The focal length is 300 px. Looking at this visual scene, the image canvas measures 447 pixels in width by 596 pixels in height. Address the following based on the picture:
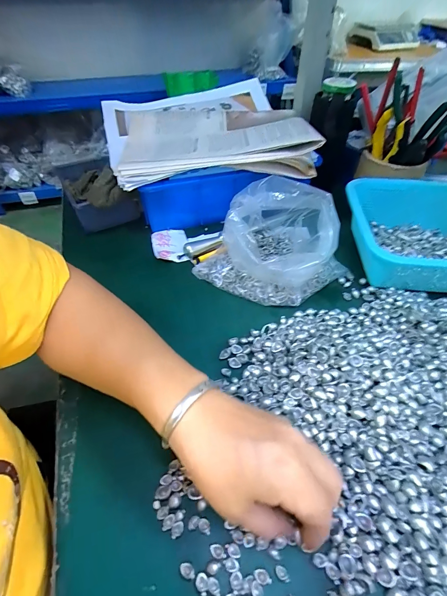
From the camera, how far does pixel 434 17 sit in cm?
170.3

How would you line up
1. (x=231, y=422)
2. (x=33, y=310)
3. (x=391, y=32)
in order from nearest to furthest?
1. (x=231, y=422)
2. (x=33, y=310)
3. (x=391, y=32)

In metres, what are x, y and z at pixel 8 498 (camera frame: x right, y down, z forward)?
(-0.135, 0.126, 0.191)

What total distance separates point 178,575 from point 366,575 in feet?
0.422

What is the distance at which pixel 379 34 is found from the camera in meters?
1.555

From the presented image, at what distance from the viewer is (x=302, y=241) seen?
0.401 m

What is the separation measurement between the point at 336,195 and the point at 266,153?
207 mm

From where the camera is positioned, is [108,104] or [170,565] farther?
[108,104]

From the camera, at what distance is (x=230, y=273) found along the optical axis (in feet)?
1.291

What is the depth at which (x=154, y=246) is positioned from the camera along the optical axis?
1.481 feet

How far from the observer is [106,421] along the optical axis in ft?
0.921

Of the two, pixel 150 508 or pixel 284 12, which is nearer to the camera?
pixel 150 508

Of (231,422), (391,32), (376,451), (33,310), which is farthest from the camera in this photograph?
(391,32)

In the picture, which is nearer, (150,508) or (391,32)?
(150,508)

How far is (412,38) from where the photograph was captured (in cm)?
154.4

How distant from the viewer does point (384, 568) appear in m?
0.210

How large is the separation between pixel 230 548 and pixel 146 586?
0.200 ft

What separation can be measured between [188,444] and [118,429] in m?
0.115

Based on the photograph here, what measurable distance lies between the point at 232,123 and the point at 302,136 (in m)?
0.147

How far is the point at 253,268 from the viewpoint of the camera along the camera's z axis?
358 millimetres

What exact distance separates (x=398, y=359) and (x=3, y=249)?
0.349m

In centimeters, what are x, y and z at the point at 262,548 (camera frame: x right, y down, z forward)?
(2.8, 18.1, 22.0)

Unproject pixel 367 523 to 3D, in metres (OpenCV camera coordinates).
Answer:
(0.107, 0.168, 0.226)
